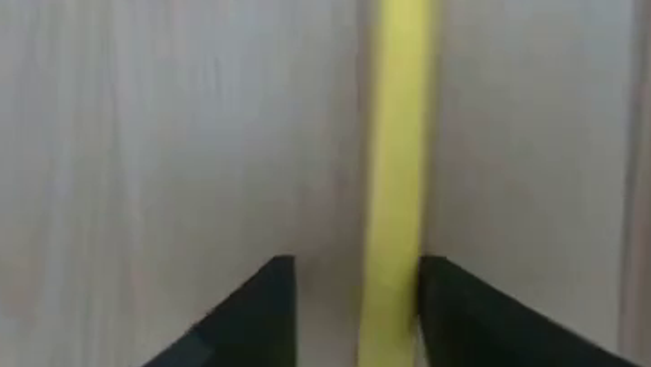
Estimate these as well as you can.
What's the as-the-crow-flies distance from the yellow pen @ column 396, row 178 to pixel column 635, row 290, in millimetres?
around 50 millimetres
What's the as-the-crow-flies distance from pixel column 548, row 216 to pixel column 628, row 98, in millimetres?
around 25 millimetres
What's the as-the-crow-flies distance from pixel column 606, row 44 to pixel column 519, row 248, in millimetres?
around 39 millimetres
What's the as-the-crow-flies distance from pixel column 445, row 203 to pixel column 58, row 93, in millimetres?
around 77 millimetres
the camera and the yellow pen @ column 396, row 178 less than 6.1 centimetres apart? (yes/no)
no
